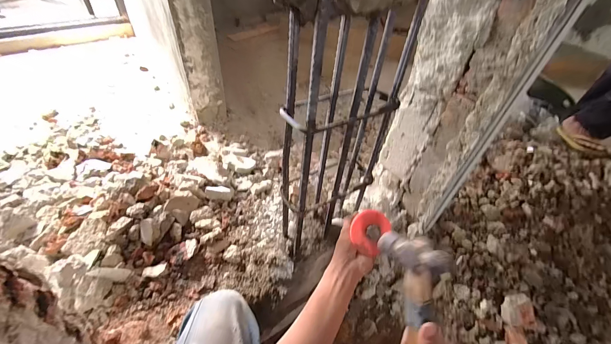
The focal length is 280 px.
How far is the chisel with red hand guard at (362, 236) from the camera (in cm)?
57.2
